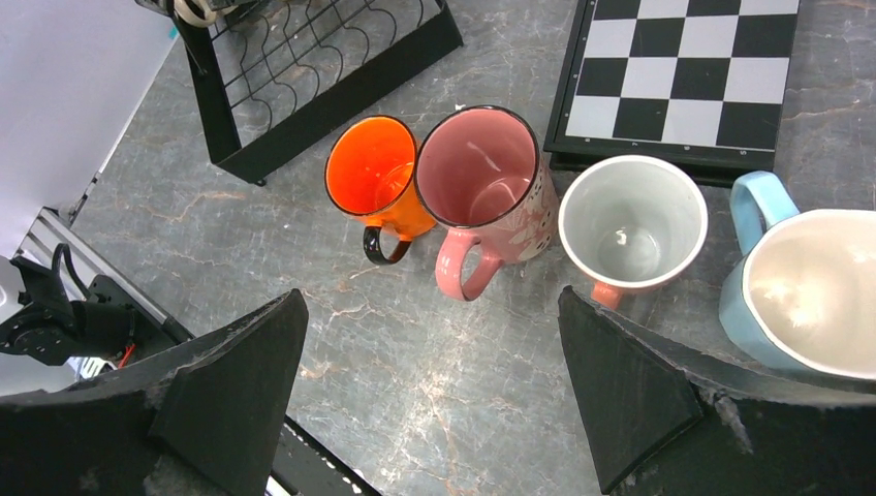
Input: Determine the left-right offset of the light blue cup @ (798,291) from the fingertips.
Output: From here, 24.7 centimeters right.
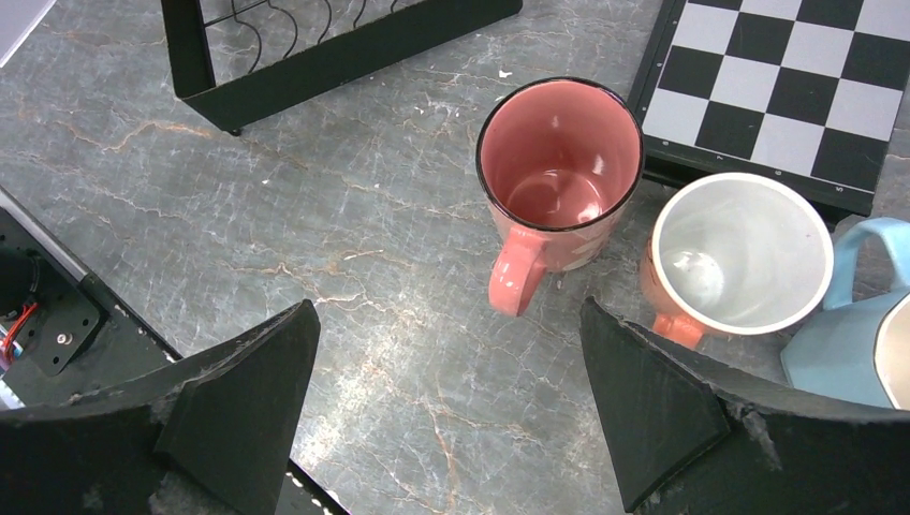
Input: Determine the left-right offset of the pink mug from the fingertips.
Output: From here, 7.6 centimeters right.
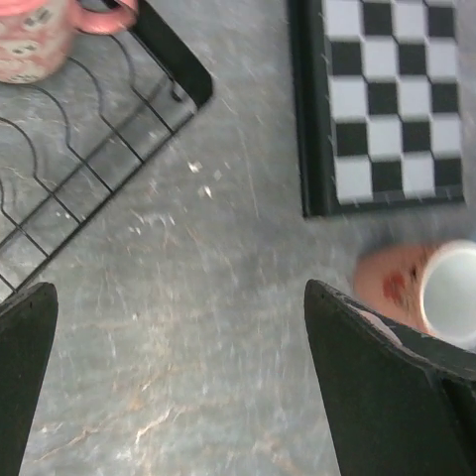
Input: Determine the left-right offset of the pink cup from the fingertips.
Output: From here, 9.3 centimeters left.
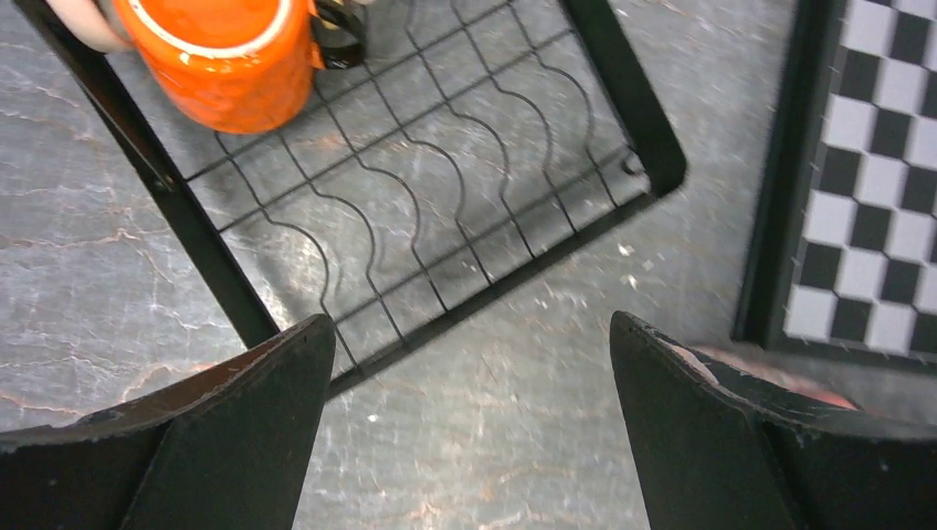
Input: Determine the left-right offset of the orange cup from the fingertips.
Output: From here, 11.0 centimeters left.
